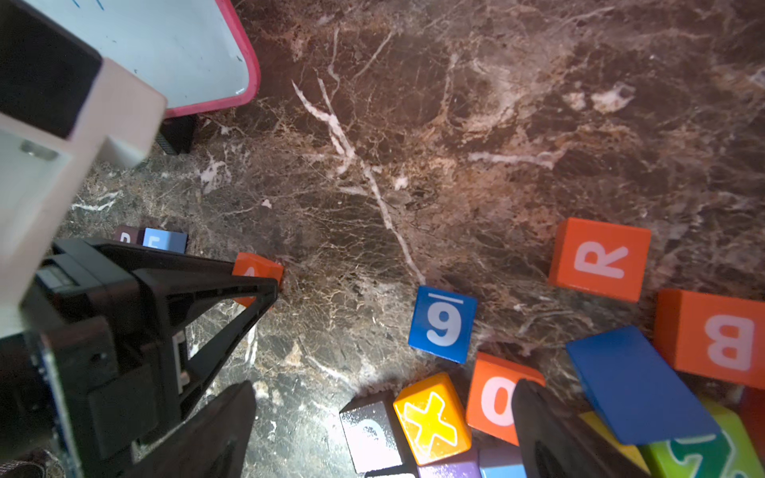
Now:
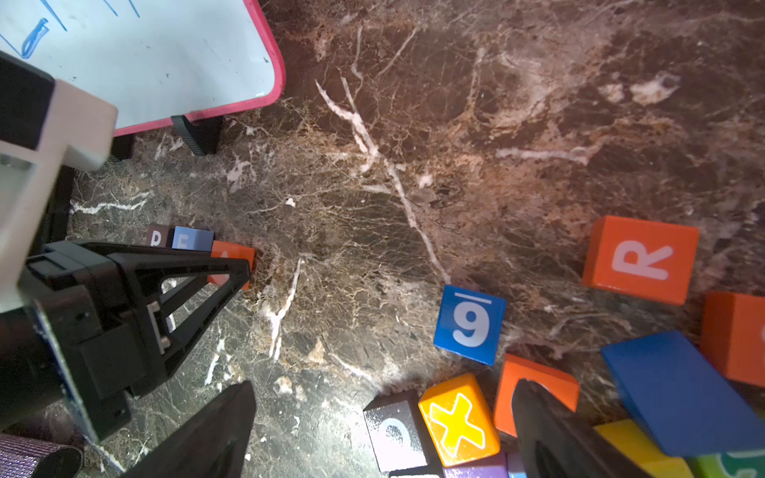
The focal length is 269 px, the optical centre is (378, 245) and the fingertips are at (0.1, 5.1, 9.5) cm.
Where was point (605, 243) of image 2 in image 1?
[568, 244]
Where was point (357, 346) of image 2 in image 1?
[334, 348]
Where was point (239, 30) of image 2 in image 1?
[211, 28]
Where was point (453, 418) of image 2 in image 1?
[427, 416]
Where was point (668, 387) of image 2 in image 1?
[624, 379]
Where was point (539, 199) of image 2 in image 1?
[509, 202]
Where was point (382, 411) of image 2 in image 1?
[358, 412]
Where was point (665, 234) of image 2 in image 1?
[621, 235]
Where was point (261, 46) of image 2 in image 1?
[234, 44]
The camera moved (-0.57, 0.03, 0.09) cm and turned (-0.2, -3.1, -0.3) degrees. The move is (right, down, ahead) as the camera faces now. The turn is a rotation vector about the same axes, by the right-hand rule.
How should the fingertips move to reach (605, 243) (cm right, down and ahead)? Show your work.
Same point in image 1: (568, 244)
Lens distortion: small, but non-square pixels can throw off triangulation
Estimated depth ~ 11.4 cm
Right of the camera = (x - centre x) * depth / focal length = (605 - 378) * 11.4 / 269 = 9.6 cm
Down from the camera = (y - centre y) * depth / focal length = (243 - 245) * 11.4 / 269 = -0.1 cm
Offset = (right, down, depth) - fingertips = (9.6, -0.1, 11.4) - (0.1, 5.1, 9.5) = (9.5, -5.2, 1.9) cm
Between the fingers? no
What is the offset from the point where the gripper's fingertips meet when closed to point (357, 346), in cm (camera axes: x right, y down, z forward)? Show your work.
Same point in image 1: (334, 348)
Lens distortion: small
With the camera's turn undone = (334, 348) rotated by (0.2, 3.1, 0.3) degrees = (348, 346)
Parallax in x = 348 - 357 = -9 px, too small to triangulate
Estimated depth ~ 17.0 cm
Right of the camera ~ -1.3 cm
Down from the camera ~ 6.0 cm
Offset = (right, down, depth) - fingertips = (-1.3, 6.0, 17.0) - (0.1, 5.1, 9.5) = (-1.4, 0.9, 7.5) cm
Between the fingers? no
